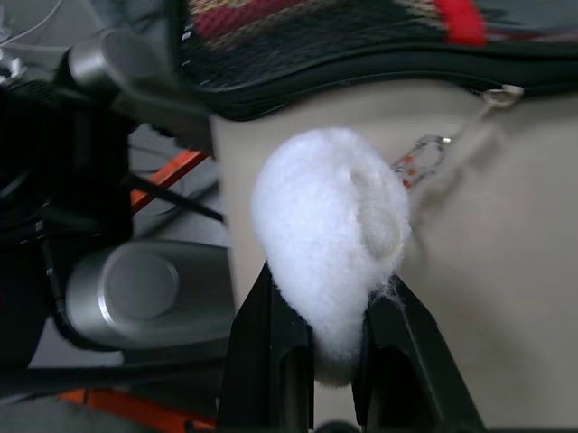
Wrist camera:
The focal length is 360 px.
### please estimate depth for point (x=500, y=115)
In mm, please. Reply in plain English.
The depth is 138 millimeters.

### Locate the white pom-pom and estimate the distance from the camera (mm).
(x=329, y=230), 64 millimeters

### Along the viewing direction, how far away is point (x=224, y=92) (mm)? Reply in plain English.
It's 162 millimeters away.

